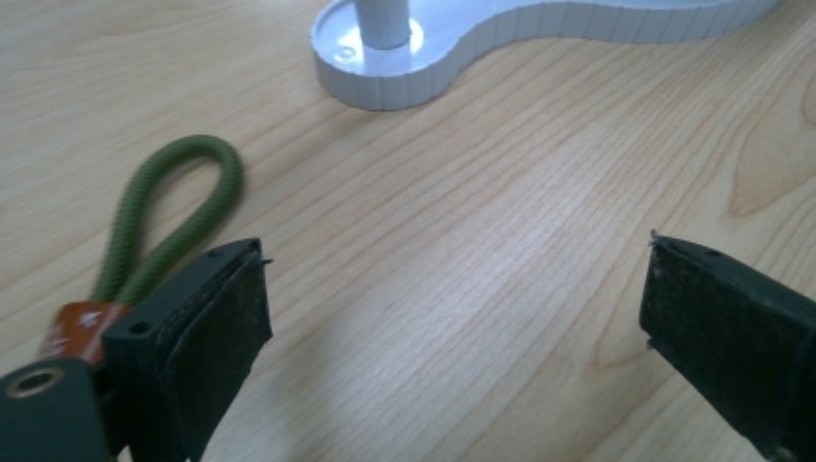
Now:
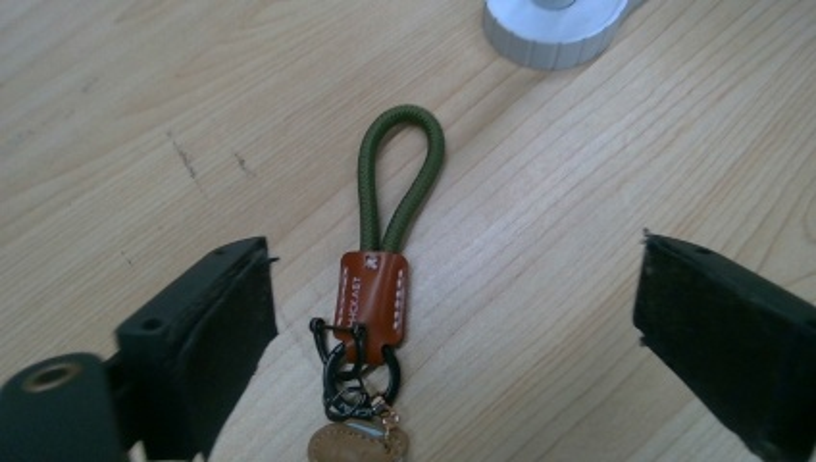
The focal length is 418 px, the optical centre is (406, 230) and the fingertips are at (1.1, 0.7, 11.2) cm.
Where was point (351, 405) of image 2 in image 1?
out of view
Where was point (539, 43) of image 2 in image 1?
[358, 75]
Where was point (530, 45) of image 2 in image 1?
[349, 78]
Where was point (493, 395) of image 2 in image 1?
out of view
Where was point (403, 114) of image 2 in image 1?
[196, 145]
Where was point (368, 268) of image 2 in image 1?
[81, 326]
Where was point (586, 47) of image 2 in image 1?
[412, 85]
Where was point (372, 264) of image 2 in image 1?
[89, 320]
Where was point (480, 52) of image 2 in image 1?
[309, 92]
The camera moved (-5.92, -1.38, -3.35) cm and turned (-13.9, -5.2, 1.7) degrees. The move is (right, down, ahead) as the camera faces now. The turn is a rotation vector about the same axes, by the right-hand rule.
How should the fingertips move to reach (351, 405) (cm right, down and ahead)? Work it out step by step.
In image 1: out of view, so can't triangulate
Depth by eye ~ 14.3 cm
Right of the camera = (x - centre x) * depth / focal length = (351 - 406) * 14.3 / 418 = -1.9 cm
Down from the camera = (y - centre y) * depth / focal length = (405 - 230) * 14.3 / 418 = 6.0 cm
Offset = (right, down, depth) - fingertips = (-1.9, 6.0, 14.3) - (1.1, 0.7, 11.2) = (-3.0, 5.3, 3.1) cm
Is that point where the fingertips would close? no
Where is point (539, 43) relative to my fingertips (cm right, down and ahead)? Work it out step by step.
In image 1: (358, 75)
Lens distortion: small
Corrected for the turn = (358, 75) rotated by (13.9, 5.2, -1.7) degrees = (386, -52)
Parallax in x = 386 - 539 = -153 px
Pixels from centre = 386 - 406 = -20 px
Depth = (focal length * move right - pixels from centre * move ahead) / parallax = (418 * (-5.92) - (-20) * (-3.35)) / (-153) = (-2474.56 - 67) / (-153) = -2541.56 / (-153) = 16.6 cm
Right of the camera = (x - centre x) * depth / focal length = (539 - 406) * 16.6 / 418 = 5.3 cm
Down from the camera = (y - centre y) * depth / focal length = (43 - 230) * 16.6 / 418 = -7.4 cm
Offset = (right, down, depth) - fingertips = (5.3, -7.4, 16.6) - (1.1, 0.7, 11.2) = (4.2, -8.1, 5.4) cm
Is that point where the fingertips would close? no
